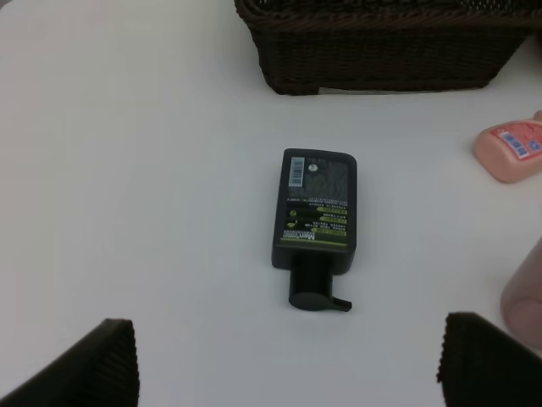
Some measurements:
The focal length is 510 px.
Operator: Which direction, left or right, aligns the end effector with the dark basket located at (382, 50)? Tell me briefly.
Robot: Confirmed: right.
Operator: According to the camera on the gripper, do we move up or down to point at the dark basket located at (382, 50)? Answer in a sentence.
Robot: Move the hand up.
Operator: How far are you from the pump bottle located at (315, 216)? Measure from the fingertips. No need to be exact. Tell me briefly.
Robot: About 0.28 metres from the pump bottle located at (315, 216).
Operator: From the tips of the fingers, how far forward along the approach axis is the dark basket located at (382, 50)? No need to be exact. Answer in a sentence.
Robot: That'd be 0.39 metres.
